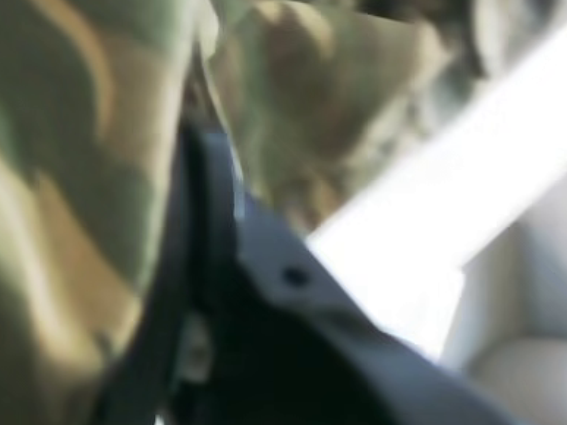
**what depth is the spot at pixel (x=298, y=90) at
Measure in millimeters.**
245 mm

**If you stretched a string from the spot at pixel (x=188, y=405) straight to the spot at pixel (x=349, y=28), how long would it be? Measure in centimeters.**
17.1 cm

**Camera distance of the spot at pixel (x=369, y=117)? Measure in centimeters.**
26.7 cm

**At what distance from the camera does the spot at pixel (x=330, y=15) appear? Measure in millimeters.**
242 mm

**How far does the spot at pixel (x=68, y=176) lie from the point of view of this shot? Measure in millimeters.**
80 mm

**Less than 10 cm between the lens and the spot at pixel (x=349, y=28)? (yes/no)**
no

